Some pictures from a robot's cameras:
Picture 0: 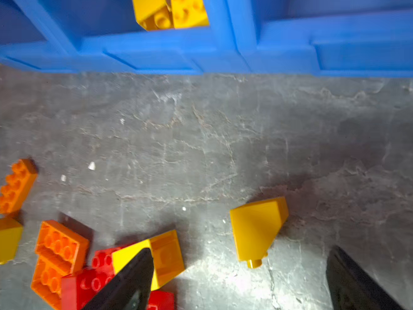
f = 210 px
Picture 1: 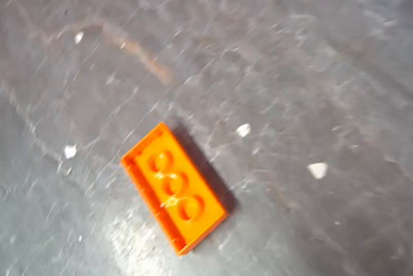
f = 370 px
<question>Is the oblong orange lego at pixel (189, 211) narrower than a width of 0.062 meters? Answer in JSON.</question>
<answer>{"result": true}</answer>
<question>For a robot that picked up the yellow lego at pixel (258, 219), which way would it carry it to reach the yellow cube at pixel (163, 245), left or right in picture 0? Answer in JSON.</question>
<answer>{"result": "left"}</answer>
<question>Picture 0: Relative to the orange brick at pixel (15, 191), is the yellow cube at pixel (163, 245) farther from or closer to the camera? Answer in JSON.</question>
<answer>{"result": "closer"}</answer>
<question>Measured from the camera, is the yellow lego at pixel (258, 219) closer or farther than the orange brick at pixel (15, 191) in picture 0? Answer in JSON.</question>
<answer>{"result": "closer"}</answer>
